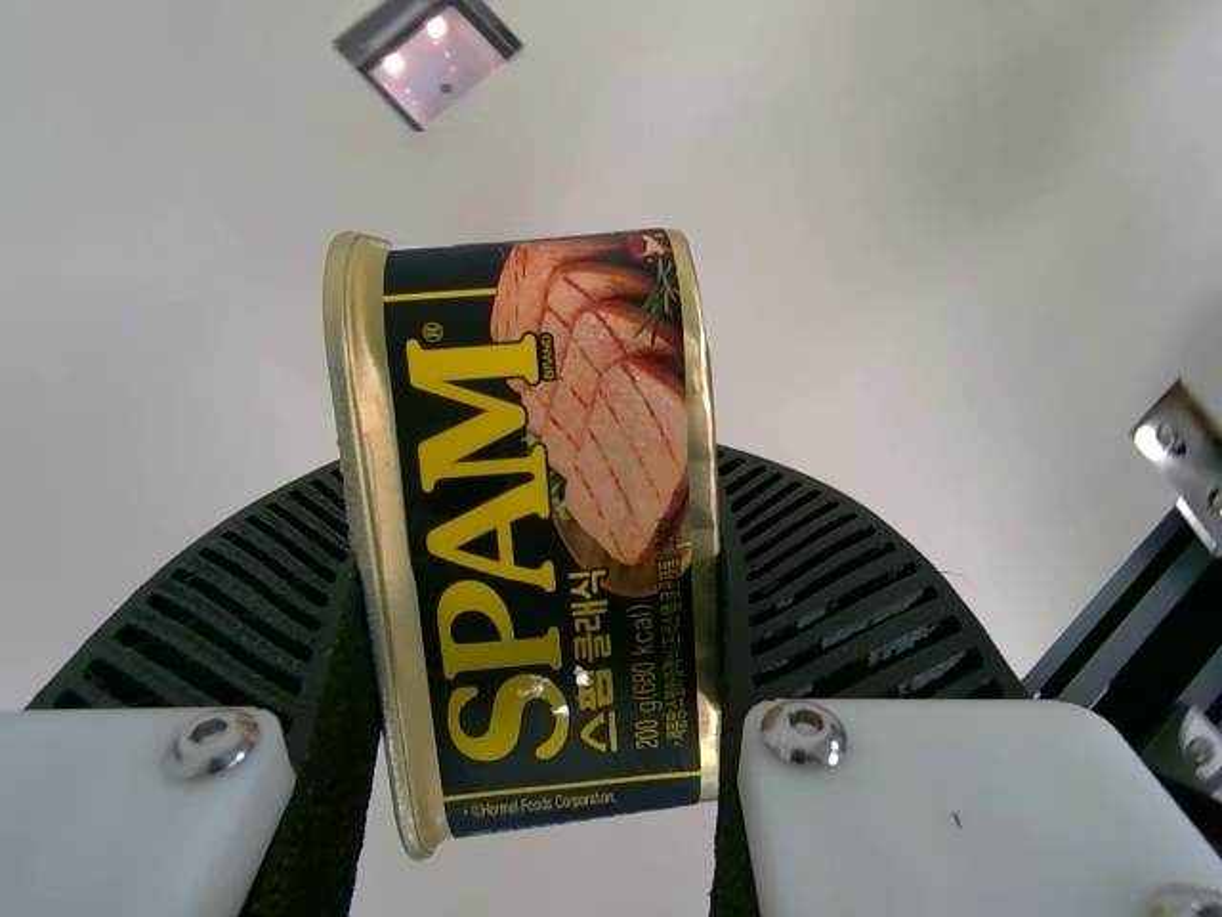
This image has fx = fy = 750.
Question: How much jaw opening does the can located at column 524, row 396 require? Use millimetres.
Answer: 46 millimetres

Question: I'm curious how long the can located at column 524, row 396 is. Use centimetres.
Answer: 7.7 centimetres

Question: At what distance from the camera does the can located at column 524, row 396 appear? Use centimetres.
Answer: 9.5 centimetres

